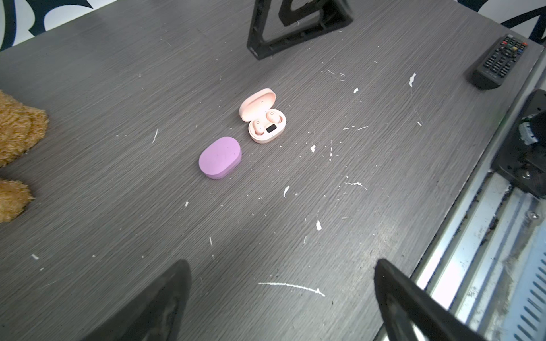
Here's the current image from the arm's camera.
### Range to the surface at <377, 122>? Round it.
Approximately 31 cm.

### I need the actual distance from the surface at <75, 85> to the surface at <377, 122>, not the on-screen one. Round it.
Looks like 51 cm.

### what is distance of the surface at <395, 117> to the camera
Round it.
Maybe 32 cm.

### Find out if the surface at <183, 220> is farther than 50 cm from the camera
No.

### Okay, the surface at <93, 34> versus the surface at <75, 85>: which one's closer to the camera?
The nearer one is the surface at <75, 85>.

